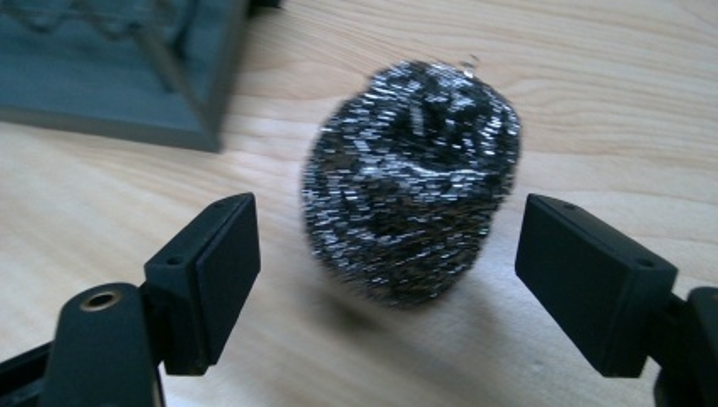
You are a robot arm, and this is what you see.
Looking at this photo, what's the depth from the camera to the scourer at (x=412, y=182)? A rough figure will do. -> 8cm
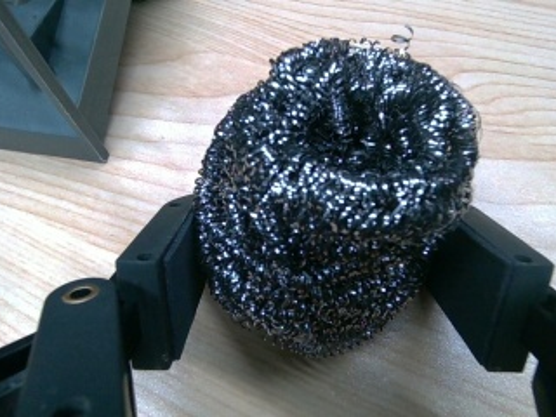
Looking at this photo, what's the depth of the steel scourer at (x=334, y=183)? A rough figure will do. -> 6cm
